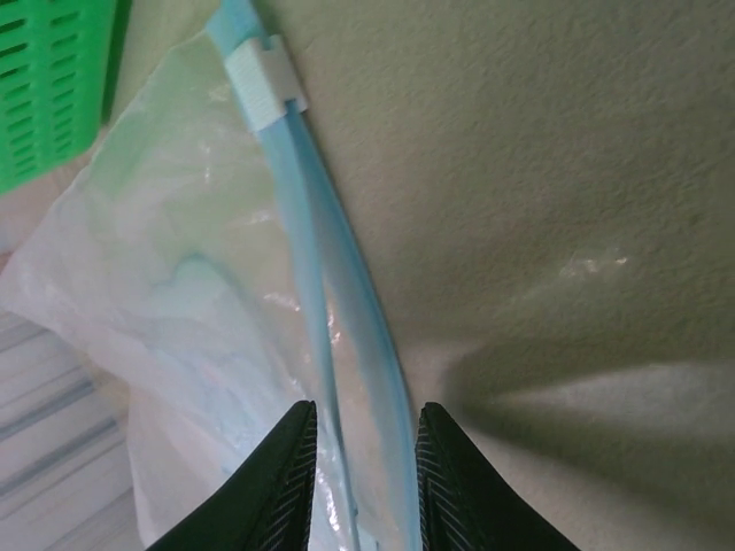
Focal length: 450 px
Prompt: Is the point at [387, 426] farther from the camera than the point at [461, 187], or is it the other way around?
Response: the point at [387, 426]

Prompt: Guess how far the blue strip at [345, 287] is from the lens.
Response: 4.1 in

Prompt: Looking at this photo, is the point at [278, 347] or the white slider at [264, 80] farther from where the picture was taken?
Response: the point at [278, 347]

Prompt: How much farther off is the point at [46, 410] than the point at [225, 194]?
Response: 21.9 in

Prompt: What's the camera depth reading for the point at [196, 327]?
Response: 7.4 in

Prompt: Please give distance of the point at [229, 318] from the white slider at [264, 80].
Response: 3.8 in

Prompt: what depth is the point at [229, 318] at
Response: 6.3 in

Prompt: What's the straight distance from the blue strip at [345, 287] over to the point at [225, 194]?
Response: 1.8 in

